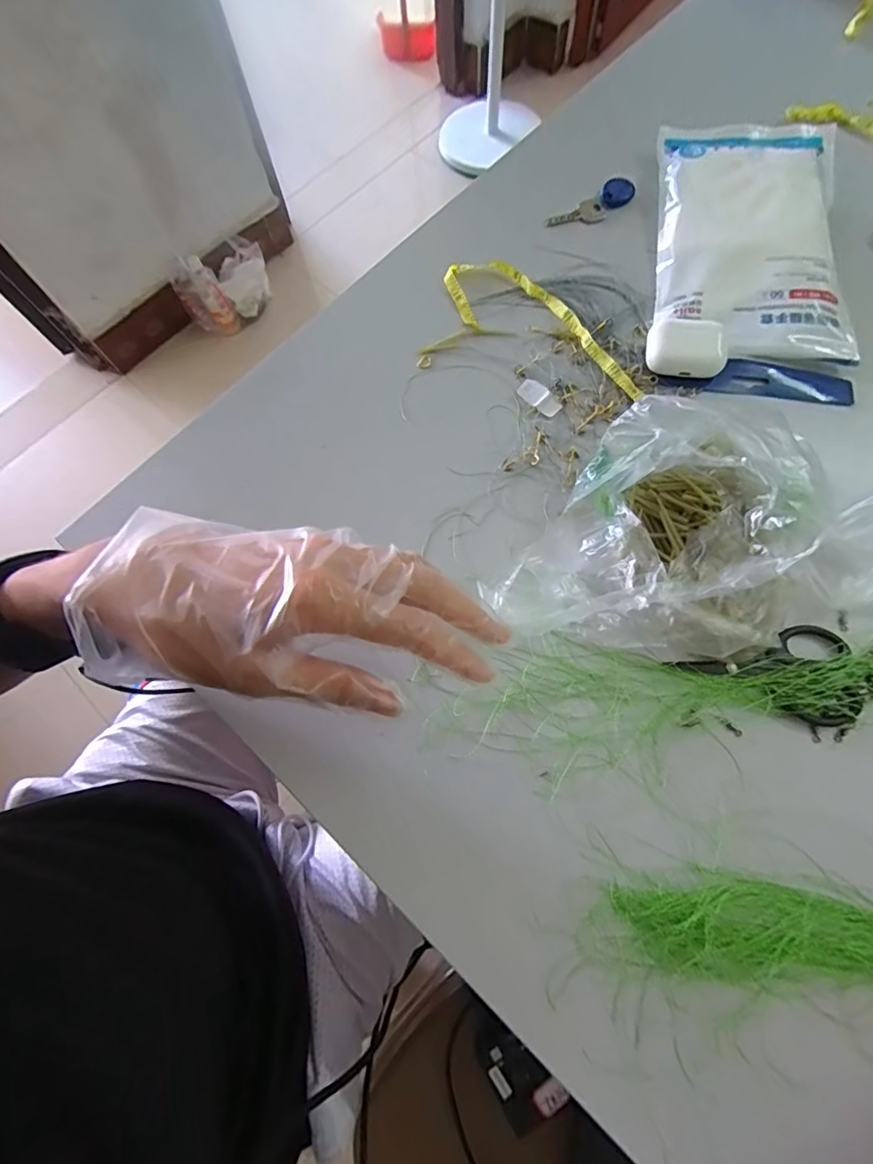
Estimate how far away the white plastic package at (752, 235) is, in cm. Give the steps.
Edge pixels: (715, 128), (715, 376)
True span ≈ 20.8 cm
Span in the image = 376 - 128 = 248 px
Focal length ≈ 480 px
Distance = focal length × true span / span in the image = 480 × 20.8 / 248 = 40.3 cm
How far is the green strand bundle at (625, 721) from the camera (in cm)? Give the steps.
Edge pixels: (431, 712), (868, 710)
True span ≈ 27.7 cm
Span in the image = √((868 - 431)² + (712 - 710)²) = 437 px
Distance = focal length × true span / span in the image = 480 × 27.7 / 437 = 30.4 cm
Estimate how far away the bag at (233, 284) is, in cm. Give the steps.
Edge pixels: (176, 293), (263, 257)
True span ≈ 22.9 cm
Span in the image = √((263 - 176)² + (293 - 257)²) = 94 px
Distance = focal length × true span / span in the image = 480 × 22.9 / 94 = 116.9 cm
